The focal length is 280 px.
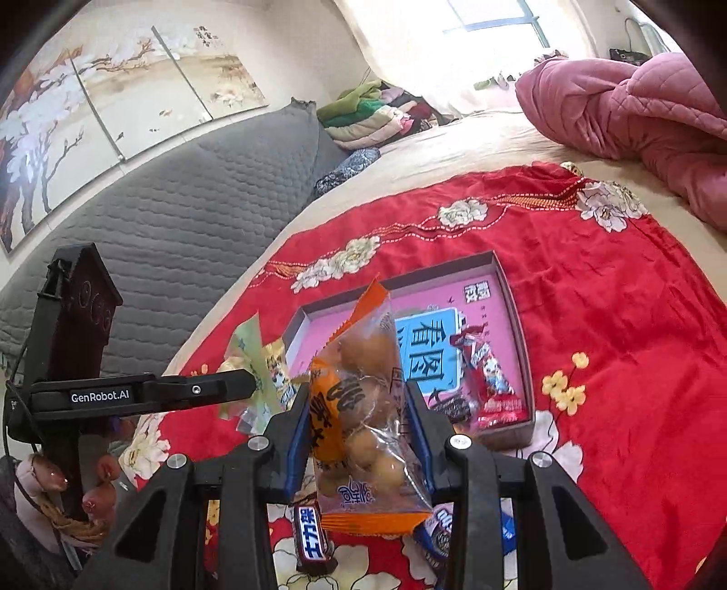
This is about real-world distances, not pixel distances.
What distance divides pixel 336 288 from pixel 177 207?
0.71 metres

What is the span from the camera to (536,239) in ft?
0.99

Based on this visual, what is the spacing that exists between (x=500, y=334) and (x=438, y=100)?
2.58 meters

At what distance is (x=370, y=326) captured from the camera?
9.1 cm

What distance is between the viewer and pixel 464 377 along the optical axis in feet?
0.79

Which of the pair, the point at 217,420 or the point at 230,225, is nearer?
the point at 217,420

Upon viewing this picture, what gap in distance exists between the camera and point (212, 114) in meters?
1.07

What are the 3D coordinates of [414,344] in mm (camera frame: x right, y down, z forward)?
(59, 30, 302)

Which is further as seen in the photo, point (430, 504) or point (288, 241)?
point (288, 241)

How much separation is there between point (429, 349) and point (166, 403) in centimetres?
24.4

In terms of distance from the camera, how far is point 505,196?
41.7 centimetres

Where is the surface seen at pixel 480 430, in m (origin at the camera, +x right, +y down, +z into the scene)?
(0.084, 0.079, 0.172)

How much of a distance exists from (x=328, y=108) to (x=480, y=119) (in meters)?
1.04

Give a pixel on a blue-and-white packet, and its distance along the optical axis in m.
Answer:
(436, 526), 0.141 m

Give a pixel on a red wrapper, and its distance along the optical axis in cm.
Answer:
[495,385], 18.6 cm

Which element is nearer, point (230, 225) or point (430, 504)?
point (430, 504)

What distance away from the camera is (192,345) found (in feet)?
2.08

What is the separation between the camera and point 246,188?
3.273 feet

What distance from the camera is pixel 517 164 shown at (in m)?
0.53
